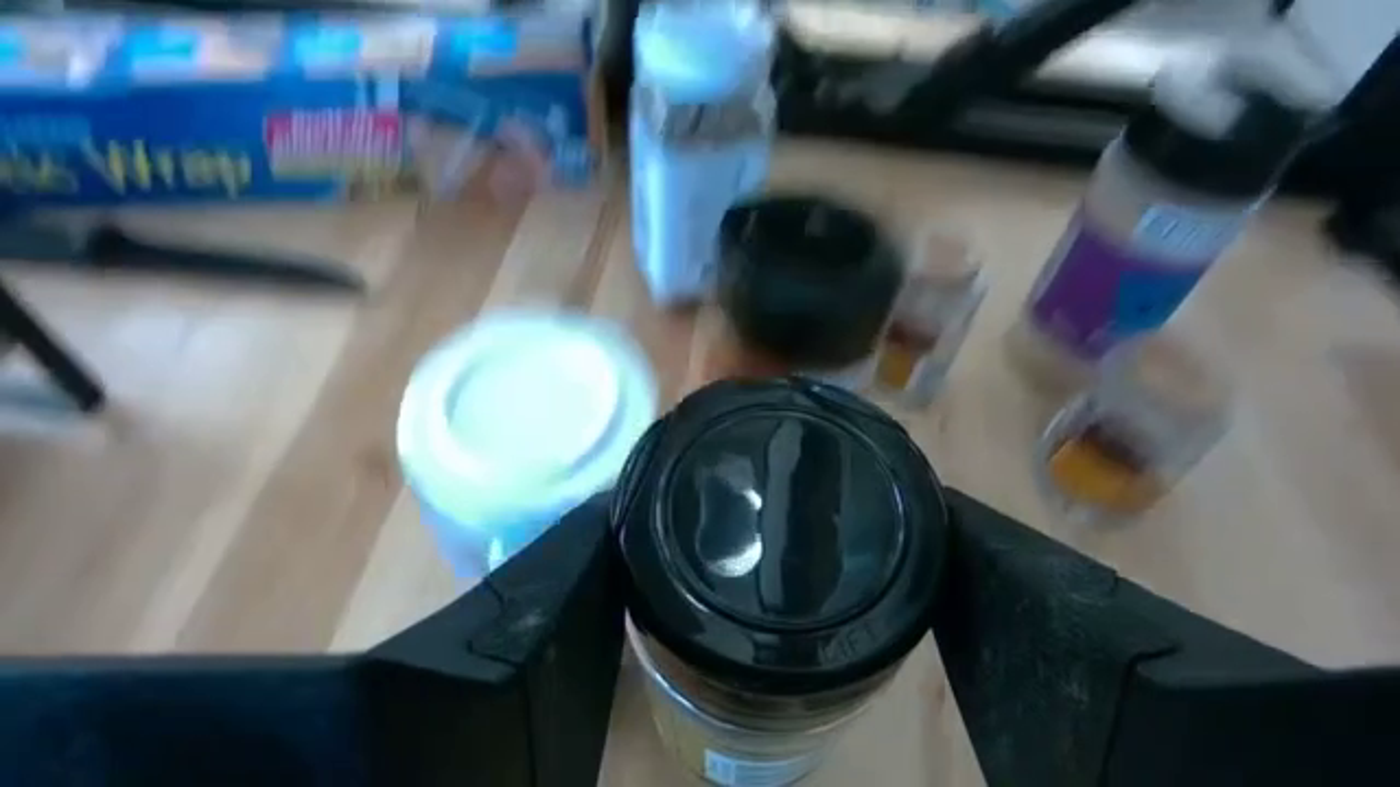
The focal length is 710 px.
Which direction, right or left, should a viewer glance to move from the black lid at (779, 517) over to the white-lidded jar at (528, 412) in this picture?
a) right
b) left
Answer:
b
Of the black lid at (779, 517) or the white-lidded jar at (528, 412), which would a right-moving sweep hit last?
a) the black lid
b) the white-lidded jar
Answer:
a
